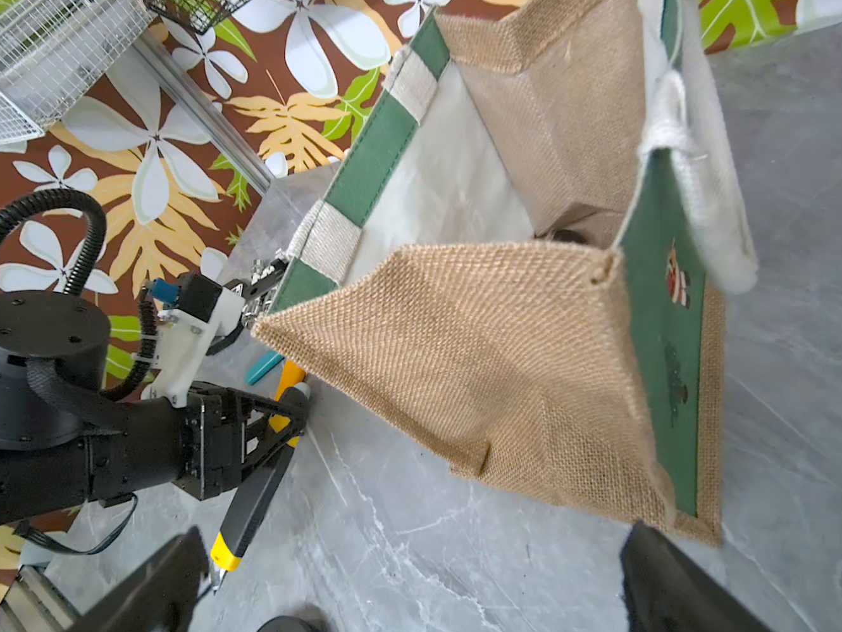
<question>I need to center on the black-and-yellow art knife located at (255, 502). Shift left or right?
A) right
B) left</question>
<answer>B) left</answer>
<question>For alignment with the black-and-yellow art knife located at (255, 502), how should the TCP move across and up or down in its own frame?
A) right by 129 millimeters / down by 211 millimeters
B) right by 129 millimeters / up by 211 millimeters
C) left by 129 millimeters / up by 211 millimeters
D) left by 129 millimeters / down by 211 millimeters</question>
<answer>D) left by 129 millimeters / down by 211 millimeters</answer>
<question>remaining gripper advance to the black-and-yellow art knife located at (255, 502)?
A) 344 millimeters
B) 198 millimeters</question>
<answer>B) 198 millimeters</answer>
